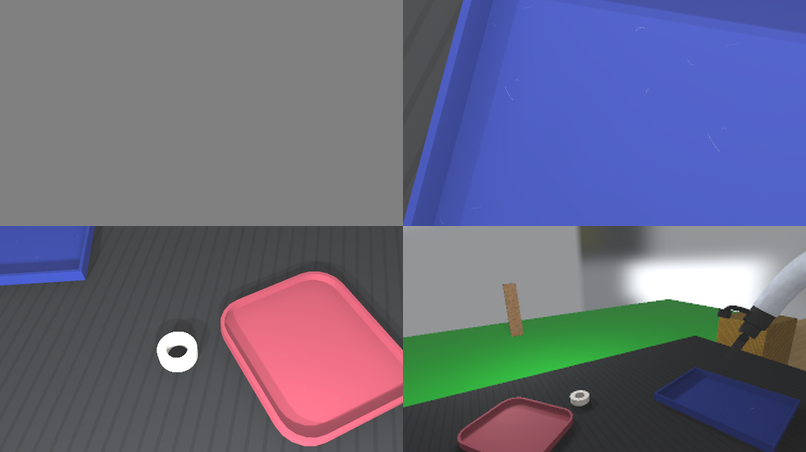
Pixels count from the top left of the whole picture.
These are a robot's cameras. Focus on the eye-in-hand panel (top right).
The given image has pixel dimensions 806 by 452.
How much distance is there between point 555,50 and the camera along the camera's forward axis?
0.872 feet

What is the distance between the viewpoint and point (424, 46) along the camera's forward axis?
29.7 cm

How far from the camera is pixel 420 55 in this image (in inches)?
11.70

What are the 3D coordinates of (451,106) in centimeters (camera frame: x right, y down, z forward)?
(-8.7, -0.4, 26.8)

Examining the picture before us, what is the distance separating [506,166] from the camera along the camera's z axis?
0.882 feet

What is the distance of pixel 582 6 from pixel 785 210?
0.152m

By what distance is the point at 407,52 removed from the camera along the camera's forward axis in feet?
0.986

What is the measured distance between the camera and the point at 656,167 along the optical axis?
24.2 cm

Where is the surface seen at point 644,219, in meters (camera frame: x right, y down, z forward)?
(0.020, 0.055, 0.242)

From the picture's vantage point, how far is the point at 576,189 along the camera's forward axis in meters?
0.255

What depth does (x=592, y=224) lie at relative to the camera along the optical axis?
0.250 meters

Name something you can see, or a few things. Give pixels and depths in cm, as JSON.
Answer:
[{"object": "tray", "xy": [675, 99], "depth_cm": 24.2}]

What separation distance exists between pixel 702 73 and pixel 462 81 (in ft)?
0.451
